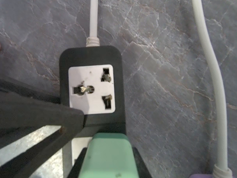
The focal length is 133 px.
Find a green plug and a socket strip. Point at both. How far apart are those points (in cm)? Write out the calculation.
Green plug: at (108, 170), depth ≈ 5.5 cm
Socket strip: at (90, 56), depth ≈ 10.2 cm
Offset in the image plane ≈ 5.4 cm
Depth offset = 10.2 - 5.5 = 4.7 cm
Straight-line distance = √(offset in the image plane² + depth offset²) = √(5.4² + 4.7²) = 7.2 cm
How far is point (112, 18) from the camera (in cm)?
13.5
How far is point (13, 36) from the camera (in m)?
0.135
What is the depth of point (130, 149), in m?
0.074
